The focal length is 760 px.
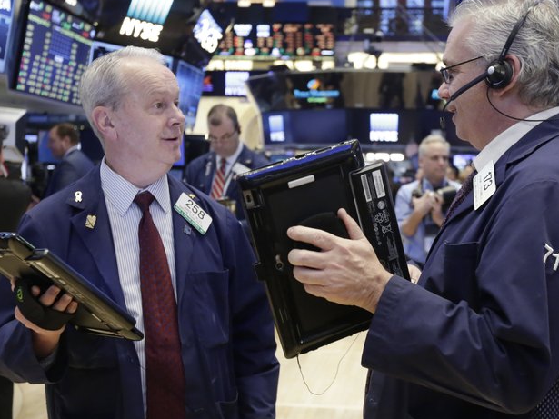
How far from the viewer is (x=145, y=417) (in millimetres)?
1918

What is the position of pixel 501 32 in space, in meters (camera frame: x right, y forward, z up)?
(0.45, 1.55, 0.36)

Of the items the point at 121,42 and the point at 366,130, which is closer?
the point at 121,42

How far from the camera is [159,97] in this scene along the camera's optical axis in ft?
6.83

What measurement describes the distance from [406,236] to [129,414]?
3718mm

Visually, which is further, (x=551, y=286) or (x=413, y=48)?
(x=413, y=48)

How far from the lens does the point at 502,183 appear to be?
146 cm

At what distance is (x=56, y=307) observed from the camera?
1650 mm

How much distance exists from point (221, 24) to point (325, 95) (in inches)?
172

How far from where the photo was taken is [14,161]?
5.46 meters

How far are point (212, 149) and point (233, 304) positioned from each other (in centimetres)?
392

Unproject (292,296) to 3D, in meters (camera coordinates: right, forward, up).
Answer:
(0.03, 1.58, -0.18)

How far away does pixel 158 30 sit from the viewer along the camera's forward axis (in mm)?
7564

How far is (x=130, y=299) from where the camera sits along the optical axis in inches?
76.9

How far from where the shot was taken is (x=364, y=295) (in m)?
1.43

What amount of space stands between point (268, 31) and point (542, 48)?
21.2m

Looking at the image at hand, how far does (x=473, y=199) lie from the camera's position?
154 cm

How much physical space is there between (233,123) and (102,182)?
3745 millimetres

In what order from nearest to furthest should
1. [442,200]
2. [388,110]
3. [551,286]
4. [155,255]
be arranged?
1. [551,286]
2. [155,255]
3. [442,200]
4. [388,110]

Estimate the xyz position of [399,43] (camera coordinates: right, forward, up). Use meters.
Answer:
(3.41, 21.61, 4.73)

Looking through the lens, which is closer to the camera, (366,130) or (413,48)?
(366,130)

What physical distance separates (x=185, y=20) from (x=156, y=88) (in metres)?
6.07

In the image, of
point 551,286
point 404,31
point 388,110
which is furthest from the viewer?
point 404,31
